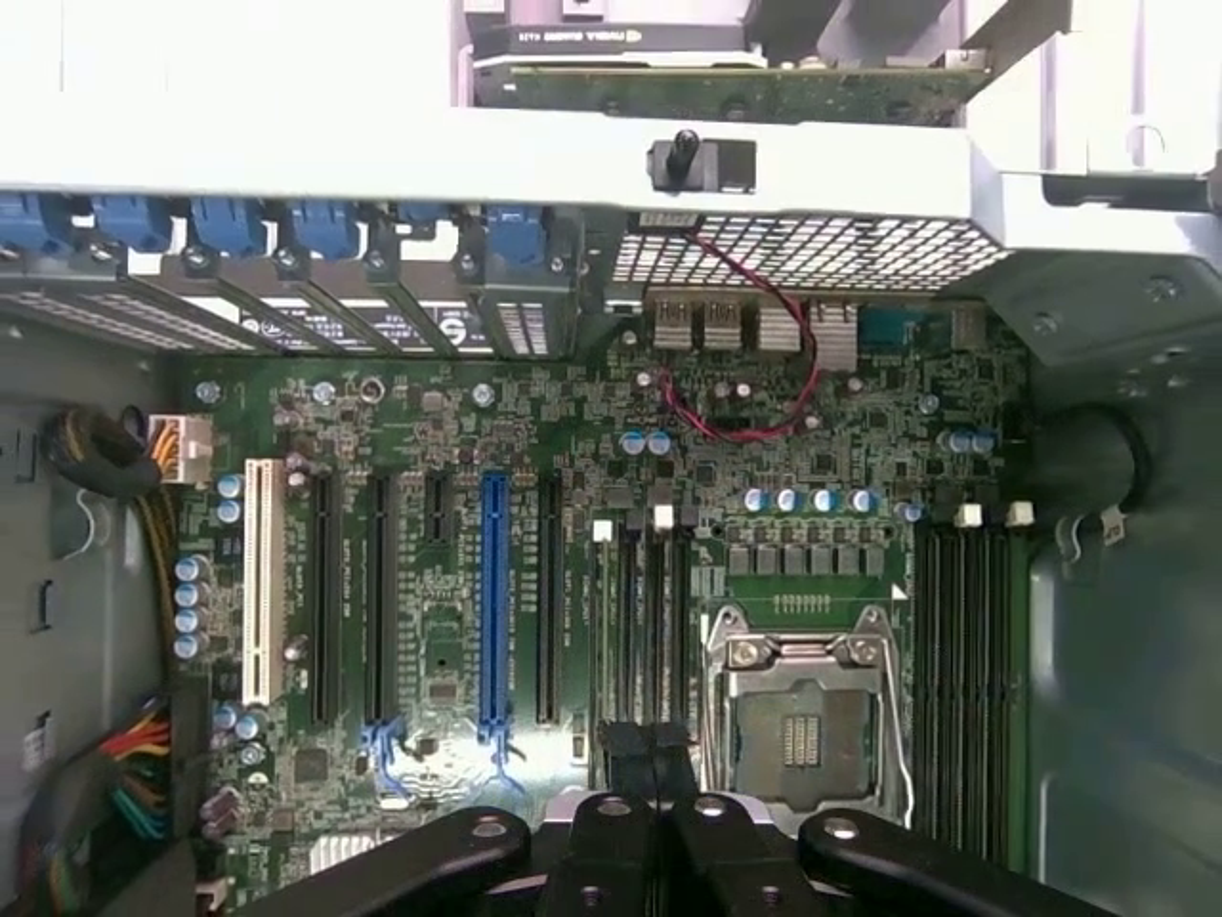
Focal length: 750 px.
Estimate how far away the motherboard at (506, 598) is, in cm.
27.9
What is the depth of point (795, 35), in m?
0.294
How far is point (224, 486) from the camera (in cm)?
26.9
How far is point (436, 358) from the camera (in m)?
0.280
